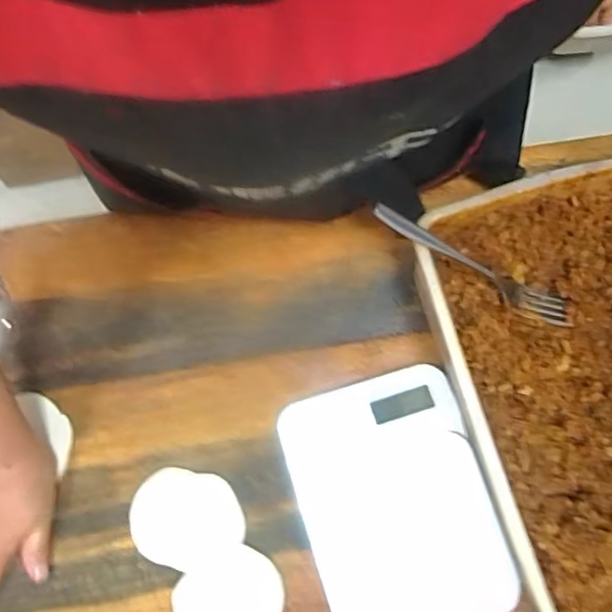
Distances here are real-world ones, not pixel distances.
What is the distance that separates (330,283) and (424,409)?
0.450ft

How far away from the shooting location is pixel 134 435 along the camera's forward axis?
0.51 meters

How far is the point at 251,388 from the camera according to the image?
0.52 m

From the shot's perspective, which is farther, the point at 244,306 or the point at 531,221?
the point at 244,306

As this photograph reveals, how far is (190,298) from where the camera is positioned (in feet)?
1.75

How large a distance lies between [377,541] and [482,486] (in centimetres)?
9.4

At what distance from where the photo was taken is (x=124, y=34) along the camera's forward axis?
160 millimetres

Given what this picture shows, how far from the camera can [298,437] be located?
48.9cm

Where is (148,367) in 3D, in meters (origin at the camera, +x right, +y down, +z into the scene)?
(-0.140, 0.054, 0.524)

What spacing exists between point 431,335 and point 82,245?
1.064ft

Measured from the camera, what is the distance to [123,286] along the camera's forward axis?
0.53 metres

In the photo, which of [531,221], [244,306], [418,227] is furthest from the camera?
[244,306]

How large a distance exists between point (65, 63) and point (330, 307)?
37.5 cm

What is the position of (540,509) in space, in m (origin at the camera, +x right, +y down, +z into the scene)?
(0.177, 0.154, 0.448)

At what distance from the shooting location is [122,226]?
1.788 ft

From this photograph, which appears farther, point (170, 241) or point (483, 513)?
point (170, 241)

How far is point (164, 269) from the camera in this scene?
1.762 ft

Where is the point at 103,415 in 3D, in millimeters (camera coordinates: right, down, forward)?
(-174, 94, 510)

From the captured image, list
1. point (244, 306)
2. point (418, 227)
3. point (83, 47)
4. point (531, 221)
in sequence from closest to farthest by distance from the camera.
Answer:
point (83, 47) → point (418, 227) → point (531, 221) → point (244, 306)

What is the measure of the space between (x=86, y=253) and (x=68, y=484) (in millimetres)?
201

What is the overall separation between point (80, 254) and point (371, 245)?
26.3cm

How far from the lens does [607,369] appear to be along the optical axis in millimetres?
492
